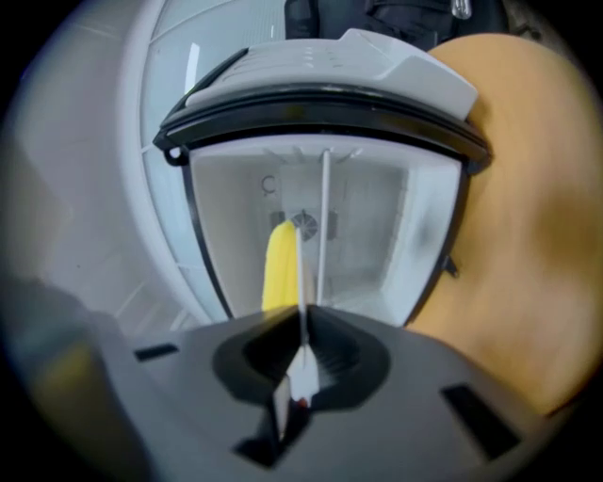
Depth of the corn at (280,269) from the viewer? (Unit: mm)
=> approximately 140mm
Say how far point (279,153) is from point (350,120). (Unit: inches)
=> approximately 4.3in
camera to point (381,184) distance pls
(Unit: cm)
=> approximately 33.0cm
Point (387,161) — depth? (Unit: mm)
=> approximately 214mm
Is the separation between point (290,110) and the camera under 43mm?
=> no
